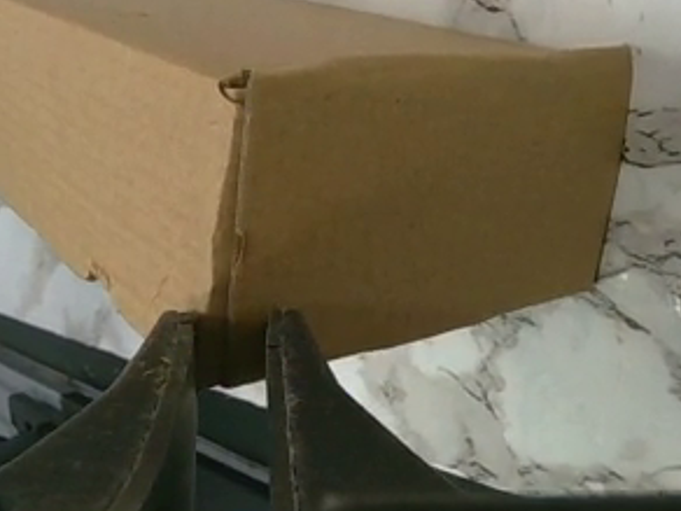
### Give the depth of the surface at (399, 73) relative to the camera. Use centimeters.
Depth: 14.6 cm.

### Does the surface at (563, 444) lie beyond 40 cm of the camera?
no

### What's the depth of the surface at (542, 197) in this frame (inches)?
7.0 in.

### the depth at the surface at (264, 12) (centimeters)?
21.5 cm from the camera.

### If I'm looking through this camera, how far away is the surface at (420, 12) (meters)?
Maybe 0.227 m.

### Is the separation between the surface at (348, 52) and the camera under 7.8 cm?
no

